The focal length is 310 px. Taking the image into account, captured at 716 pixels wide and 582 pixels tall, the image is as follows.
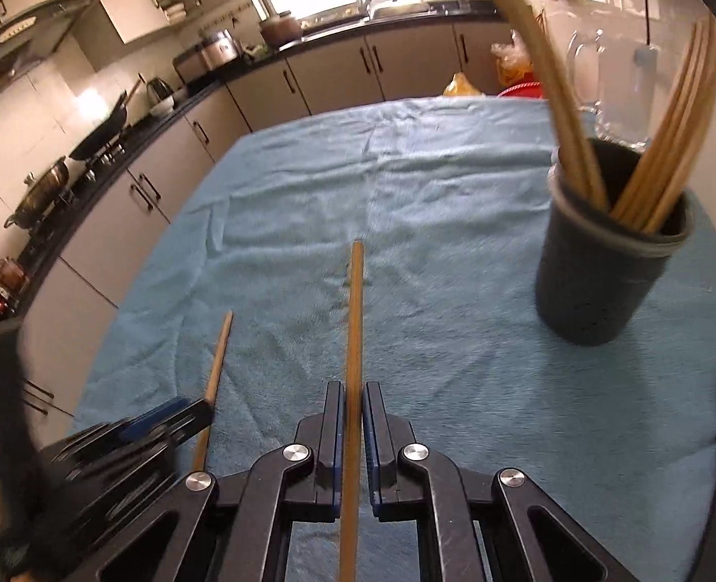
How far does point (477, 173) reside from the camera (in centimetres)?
27.5

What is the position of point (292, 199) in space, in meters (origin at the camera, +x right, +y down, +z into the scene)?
(-0.070, -0.101, 0.328)

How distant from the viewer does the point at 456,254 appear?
22.5 cm

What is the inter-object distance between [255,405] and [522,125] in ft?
1.37

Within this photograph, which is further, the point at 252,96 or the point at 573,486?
the point at 252,96

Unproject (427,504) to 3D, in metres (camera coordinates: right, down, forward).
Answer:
(0.017, 0.049, 0.059)

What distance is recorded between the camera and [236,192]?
1.247 feet

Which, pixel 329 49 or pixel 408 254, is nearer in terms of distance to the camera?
pixel 408 254

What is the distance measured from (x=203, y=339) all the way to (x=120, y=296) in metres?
0.86

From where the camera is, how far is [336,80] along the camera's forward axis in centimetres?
118.0

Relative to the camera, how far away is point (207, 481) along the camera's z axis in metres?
0.06

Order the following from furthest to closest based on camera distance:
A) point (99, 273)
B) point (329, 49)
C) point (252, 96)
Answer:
1. point (252, 96)
2. point (329, 49)
3. point (99, 273)

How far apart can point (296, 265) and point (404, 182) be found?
134 mm

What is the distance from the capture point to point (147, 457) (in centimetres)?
10.6

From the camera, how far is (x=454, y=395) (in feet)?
0.55

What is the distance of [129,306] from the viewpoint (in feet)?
1.01

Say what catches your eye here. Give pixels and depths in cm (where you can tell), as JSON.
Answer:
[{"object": "clear glass jug", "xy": [604, 74]}, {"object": "dark perforated holder", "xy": [598, 272], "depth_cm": 11.4}]

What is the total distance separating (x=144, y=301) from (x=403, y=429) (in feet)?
1.11
